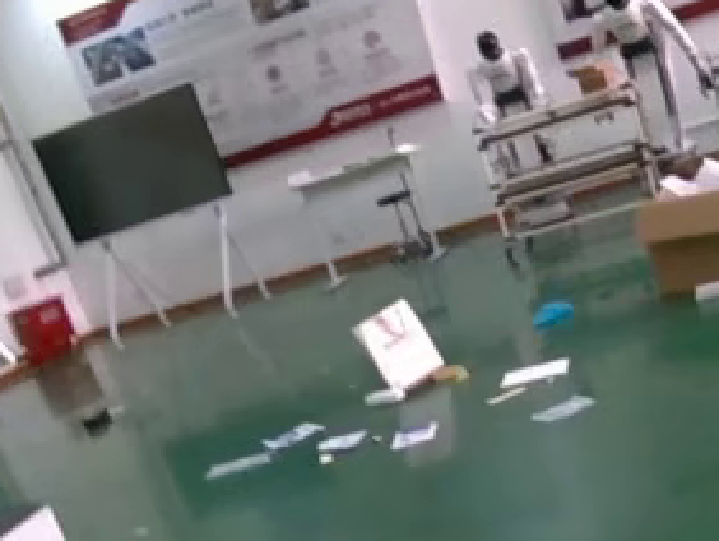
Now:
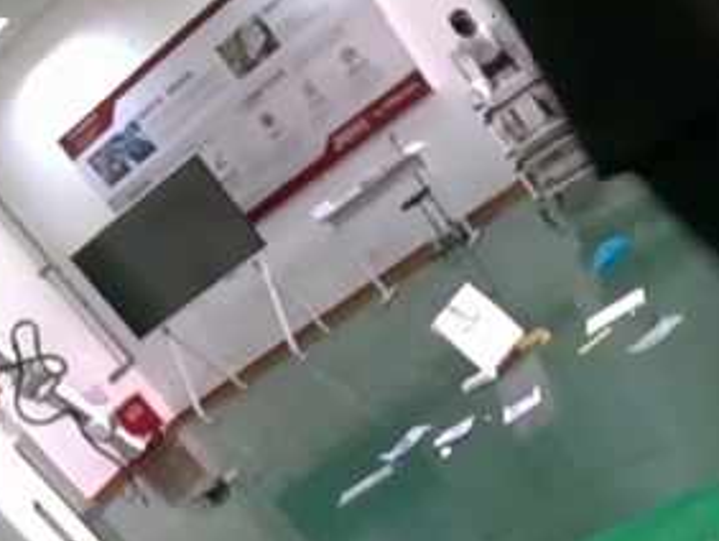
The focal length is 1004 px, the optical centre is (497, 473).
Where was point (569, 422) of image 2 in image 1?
[457, 466]
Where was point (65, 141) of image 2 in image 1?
[64, 25]
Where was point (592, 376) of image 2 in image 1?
[493, 429]
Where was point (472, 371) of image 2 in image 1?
[381, 386]
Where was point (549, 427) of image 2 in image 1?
[436, 464]
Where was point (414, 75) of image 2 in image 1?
[429, 79]
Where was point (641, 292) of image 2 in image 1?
[565, 362]
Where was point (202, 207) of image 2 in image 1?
[179, 137]
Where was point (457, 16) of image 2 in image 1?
[486, 38]
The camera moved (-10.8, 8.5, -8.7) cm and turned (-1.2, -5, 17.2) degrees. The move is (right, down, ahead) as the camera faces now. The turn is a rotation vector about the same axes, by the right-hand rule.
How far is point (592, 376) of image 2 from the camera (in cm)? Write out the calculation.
In image 1: (493, 429)
Lens distortion: small
Without the rotation = (493, 429) rotated by (1.2, 5, -17.2) degrees = (563, 398)
Shift in x = 563 - 592 = -29 px
Pixels from centre = 563 - 497 = 66 px
Depth = (focal length * move right - pixels from centre * move ahead) / shift = (1004 * (-10.8) - 66 * (-8.7)) / (-29) = (-10843.2 - (-574.2)) / (-29) = -10269 / (-29) = 354.1 cm
